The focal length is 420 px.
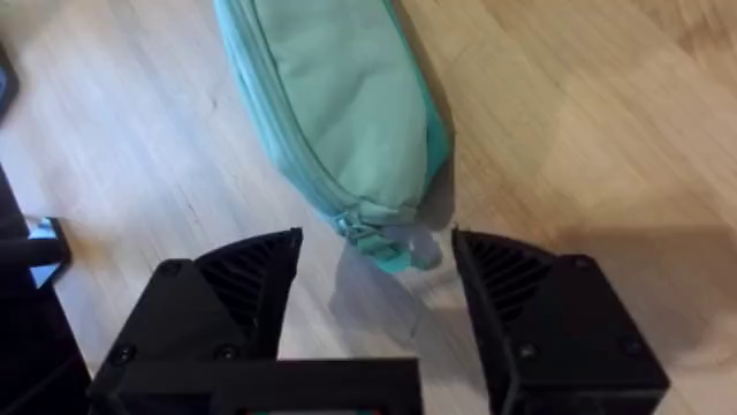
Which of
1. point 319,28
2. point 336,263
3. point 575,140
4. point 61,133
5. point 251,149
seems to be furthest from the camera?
point 61,133

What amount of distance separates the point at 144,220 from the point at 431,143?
0.783ft

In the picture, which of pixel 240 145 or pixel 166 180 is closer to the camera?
pixel 240 145

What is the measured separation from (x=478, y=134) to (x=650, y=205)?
0.083m

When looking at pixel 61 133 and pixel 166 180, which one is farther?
pixel 61 133

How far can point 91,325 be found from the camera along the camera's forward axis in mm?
350

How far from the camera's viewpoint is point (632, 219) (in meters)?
0.189

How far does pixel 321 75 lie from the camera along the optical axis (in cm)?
17.0

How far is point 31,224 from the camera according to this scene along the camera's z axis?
38.6 cm

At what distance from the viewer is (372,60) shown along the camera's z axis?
0.598 feet

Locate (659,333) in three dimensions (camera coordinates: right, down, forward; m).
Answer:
(0.126, 0.058, 0.185)

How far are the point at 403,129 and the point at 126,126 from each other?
256 millimetres

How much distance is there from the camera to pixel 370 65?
7.13 inches

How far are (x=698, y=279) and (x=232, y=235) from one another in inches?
10.15

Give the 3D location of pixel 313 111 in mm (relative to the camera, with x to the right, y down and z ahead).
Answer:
(-24, -36, 167)

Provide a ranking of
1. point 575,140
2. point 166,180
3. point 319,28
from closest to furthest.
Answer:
point 319,28 → point 575,140 → point 166,180

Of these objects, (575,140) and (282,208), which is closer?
(575,140)

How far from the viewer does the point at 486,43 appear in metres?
0.216

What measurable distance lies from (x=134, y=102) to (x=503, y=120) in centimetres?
27.9

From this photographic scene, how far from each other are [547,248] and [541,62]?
90mm

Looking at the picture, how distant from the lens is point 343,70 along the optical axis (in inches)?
6.86

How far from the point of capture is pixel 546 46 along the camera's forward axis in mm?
204

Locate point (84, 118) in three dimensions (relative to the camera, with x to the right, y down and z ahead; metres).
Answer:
(-0.242, -0.070, 0.353)
